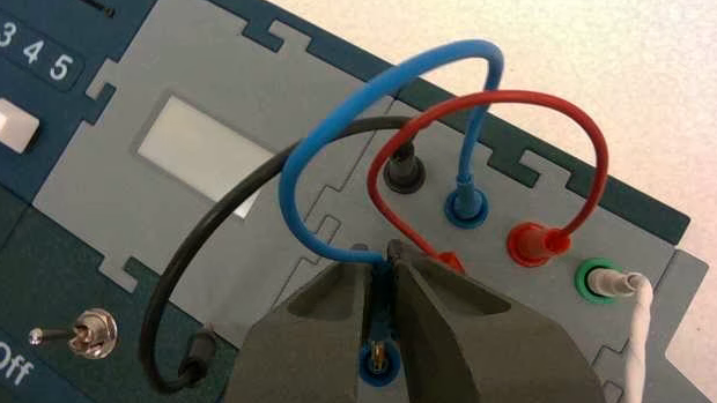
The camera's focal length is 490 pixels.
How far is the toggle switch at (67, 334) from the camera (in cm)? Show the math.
Real size ≈ 2.7 cm
Edge pixels: (30, 334), (118, 334)
Size in pixels = 118 - 30 = 88 px
Depth = focal length * real size / size in pixels = 490 * 2.7 / 88 = 15.0 cm
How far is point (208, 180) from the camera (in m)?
0.173
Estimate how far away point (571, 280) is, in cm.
15.1
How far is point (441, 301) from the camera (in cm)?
9.5
